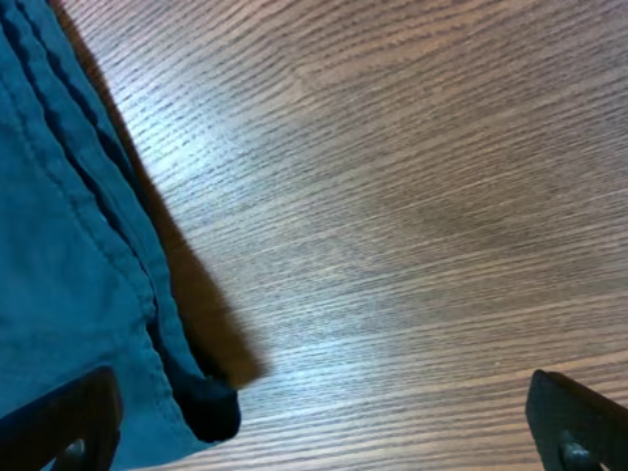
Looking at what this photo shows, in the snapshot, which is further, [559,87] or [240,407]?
[240,407]

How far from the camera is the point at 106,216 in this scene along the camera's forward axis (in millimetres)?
185

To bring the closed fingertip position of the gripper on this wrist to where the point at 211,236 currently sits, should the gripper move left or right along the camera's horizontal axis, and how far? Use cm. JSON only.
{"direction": "left", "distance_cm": 4.6}

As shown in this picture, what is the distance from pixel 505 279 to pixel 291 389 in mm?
109

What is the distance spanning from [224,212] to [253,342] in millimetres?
62

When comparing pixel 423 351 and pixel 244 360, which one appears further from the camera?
pixel 244 360

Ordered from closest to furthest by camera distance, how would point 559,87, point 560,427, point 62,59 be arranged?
point 560,427 → point 559,87 → point 62,59

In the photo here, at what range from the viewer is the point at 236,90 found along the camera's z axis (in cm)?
14.8

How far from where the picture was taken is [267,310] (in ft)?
0.601

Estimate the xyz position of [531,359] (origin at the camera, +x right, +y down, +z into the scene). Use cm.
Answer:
(8.2, 4.6, 15.5)

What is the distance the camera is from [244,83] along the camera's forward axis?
0.146 meters

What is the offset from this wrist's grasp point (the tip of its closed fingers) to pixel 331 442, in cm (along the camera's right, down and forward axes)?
(0.4, 6.6, 11.0)

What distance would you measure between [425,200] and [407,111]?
1.20 inches

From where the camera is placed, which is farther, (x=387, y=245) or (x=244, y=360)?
(x=244, y=360)

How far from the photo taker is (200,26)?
0.143 m

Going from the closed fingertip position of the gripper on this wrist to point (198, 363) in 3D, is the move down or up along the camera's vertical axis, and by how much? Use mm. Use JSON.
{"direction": "down", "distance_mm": 27}

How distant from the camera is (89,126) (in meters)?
0.170

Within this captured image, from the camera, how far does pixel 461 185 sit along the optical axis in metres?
0.138

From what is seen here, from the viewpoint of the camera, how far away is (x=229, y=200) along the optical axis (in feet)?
0.548

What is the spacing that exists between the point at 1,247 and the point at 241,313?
13.1 centimetres

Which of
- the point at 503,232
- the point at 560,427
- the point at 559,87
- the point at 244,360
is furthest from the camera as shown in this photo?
the point at 244,360

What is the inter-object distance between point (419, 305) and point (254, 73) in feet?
0.336

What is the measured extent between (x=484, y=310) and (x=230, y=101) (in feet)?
0.389

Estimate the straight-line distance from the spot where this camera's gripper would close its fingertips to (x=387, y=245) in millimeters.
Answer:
71

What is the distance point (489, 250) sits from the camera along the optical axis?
0.470ft

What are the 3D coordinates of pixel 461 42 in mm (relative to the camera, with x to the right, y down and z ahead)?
(43, -57, 122)

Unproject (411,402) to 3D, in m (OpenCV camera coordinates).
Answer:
(0.042, 0.072, 0.180)
